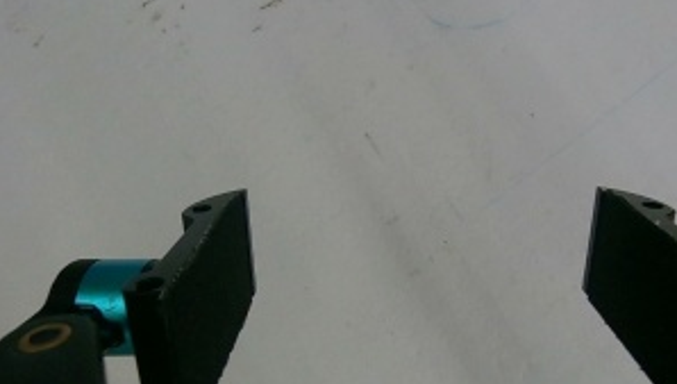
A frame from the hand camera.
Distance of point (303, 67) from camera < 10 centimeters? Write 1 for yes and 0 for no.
0
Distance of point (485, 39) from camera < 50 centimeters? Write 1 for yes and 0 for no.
1
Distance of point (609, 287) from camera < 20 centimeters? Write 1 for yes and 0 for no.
1
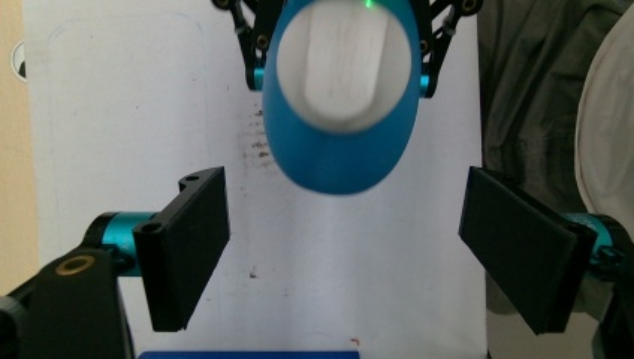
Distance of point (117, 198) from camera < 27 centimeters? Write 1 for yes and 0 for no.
0
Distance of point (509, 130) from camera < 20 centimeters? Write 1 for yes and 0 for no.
0
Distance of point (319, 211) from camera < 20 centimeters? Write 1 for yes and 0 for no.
0
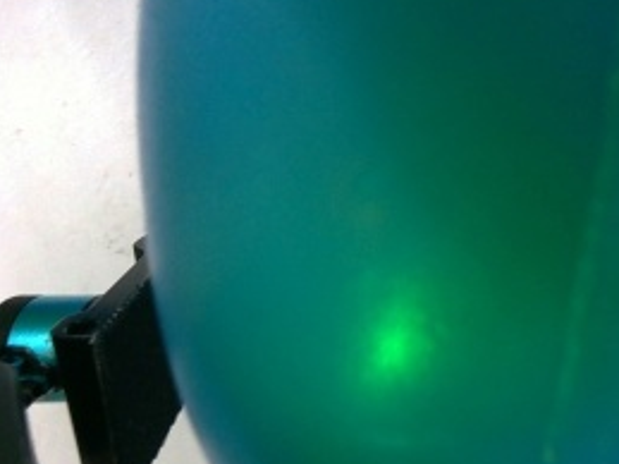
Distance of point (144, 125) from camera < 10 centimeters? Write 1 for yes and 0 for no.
0
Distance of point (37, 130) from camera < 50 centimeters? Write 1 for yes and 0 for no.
1
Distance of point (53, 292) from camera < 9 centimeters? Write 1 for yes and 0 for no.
0
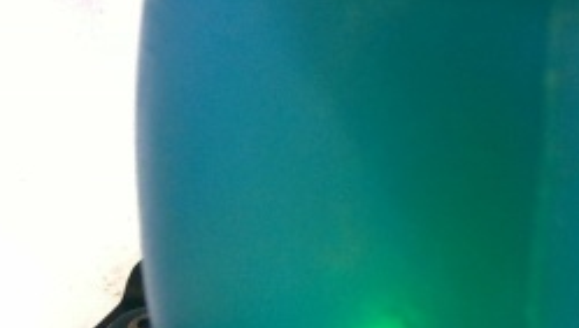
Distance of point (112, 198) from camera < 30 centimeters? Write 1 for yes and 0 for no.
1
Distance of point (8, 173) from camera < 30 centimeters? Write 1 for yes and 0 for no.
1
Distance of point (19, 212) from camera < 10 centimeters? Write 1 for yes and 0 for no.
0
